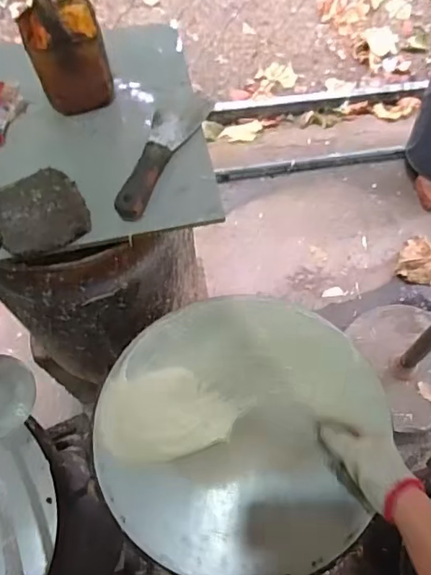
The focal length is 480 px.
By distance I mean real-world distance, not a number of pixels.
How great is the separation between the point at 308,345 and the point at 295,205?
1.206 meters

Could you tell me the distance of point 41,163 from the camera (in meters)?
0.726

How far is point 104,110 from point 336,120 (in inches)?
59.40

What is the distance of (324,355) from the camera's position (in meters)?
0.664

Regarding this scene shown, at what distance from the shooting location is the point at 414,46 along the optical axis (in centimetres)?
233.3

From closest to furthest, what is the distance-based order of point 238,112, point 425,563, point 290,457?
1. point 425,563
2. point 290,457
3. point 238,112

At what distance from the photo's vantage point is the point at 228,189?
187.5 cm

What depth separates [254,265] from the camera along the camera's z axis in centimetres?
170.1

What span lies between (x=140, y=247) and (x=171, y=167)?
0.364ft

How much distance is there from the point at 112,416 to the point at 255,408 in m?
0.189

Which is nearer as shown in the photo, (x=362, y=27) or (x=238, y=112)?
(x=238, y=112)

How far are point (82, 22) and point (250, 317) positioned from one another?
1.400ft

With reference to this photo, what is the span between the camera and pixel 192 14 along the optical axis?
243.1cm

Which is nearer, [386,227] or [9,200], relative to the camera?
[9,200]

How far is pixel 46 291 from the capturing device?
704 mm

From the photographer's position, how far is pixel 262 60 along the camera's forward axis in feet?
7.550

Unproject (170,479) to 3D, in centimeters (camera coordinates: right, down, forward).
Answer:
(-5.8, 24.6, 58.8)

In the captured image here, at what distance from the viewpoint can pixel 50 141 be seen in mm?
743

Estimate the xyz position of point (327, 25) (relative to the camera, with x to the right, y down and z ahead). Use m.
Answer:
(0.497, -1.073, 2.392)

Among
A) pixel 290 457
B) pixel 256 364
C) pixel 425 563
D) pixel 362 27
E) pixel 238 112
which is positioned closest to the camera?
pixel 425 563

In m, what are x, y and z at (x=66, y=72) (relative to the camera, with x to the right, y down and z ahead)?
(-0.182, -0.254, 0.709)

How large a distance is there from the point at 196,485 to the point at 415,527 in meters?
0.274
